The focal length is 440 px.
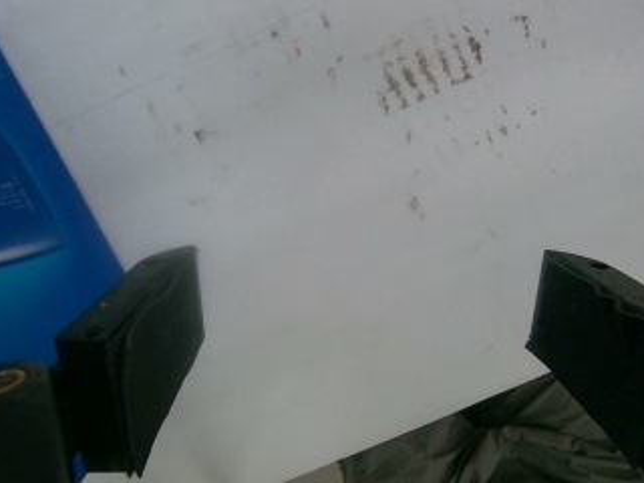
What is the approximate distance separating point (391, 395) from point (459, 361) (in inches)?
2.23

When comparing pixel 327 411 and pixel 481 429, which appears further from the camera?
pixel 481 429

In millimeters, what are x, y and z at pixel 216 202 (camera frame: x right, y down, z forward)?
(-68, -25, 283)

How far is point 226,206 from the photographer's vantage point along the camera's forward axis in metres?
0.284

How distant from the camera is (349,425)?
1.076ft

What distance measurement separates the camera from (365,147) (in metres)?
0.282

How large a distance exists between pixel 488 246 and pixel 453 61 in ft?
0.409

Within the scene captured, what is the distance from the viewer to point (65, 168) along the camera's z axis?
0.268 metres

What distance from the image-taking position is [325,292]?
0.303 metres

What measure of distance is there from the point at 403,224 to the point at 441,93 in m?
0.087

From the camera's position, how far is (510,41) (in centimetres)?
27.3

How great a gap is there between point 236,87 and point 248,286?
5.08 inches

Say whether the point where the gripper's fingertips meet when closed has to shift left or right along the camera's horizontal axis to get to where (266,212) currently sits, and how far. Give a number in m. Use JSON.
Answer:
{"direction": "left", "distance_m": 0.046}

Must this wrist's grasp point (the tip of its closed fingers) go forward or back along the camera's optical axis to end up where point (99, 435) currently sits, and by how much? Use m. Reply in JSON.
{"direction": "back", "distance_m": 0.045}

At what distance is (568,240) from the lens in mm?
307

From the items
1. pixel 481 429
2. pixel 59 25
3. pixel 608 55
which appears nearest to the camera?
pixel 59 25

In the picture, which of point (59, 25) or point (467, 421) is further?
point (467, 421)

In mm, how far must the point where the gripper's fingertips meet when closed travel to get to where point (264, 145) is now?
184

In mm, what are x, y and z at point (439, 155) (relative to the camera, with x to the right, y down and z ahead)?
(77, -56, 287)

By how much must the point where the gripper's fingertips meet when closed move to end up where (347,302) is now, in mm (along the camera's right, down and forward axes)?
(8, 35, 192)

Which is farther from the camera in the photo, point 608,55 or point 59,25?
point 608,55

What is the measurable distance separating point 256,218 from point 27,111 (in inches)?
5.77

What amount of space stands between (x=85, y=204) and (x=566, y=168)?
316 mm

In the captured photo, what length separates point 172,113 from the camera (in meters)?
0.269

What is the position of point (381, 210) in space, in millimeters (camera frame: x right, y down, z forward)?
(40, -21, 292)

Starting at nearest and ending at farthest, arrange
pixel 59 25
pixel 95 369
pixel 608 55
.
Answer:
pixel 95 369 < pixel 59 25 < pixel 608 55

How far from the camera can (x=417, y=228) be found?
297 mm
